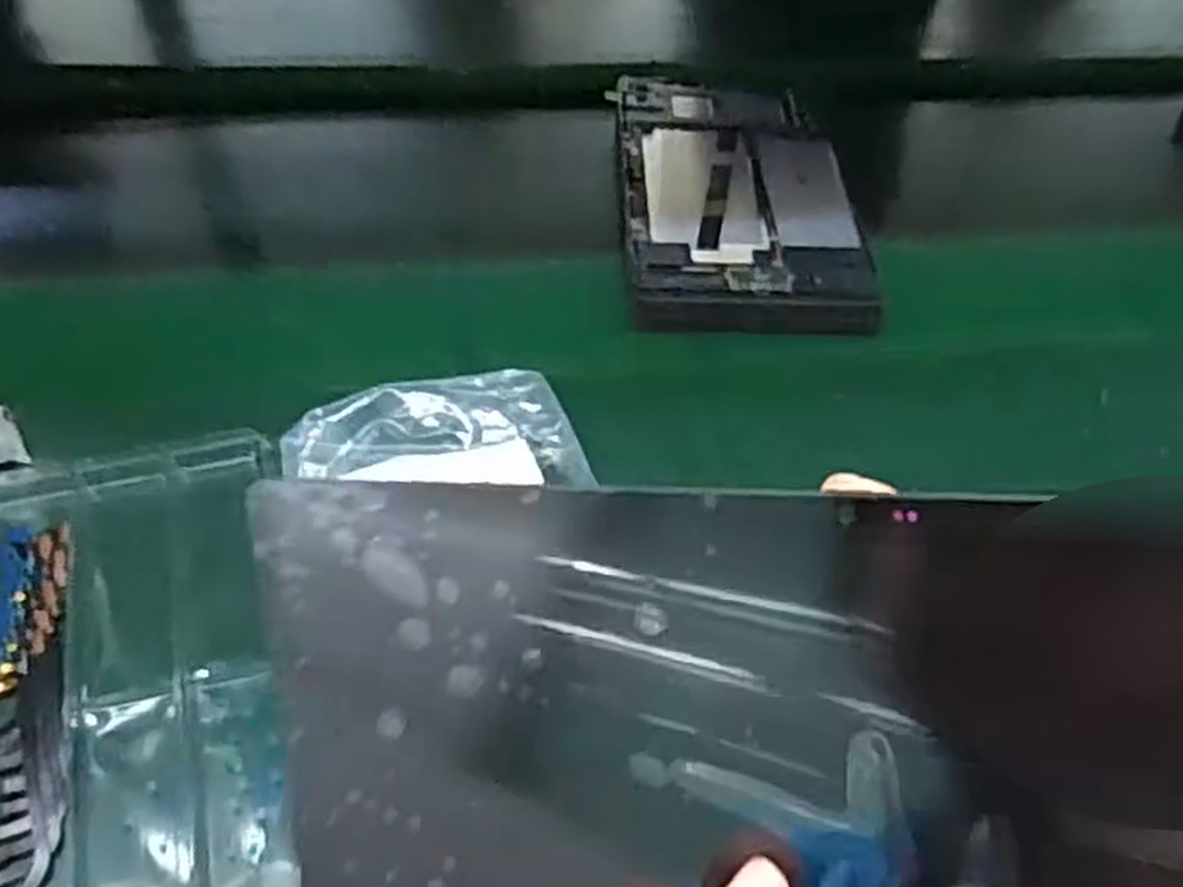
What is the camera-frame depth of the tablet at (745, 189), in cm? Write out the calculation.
Edges: (619, 232), (863, 232)
Actual size across the view ≈ 16.0 cm
Size in pixels = 863 − 619 = 244 px
Focal length ≈ 960 px
Depth = focal length × actual size / size in pixels = 960 × 16.0 / 244 = 63.0 cm
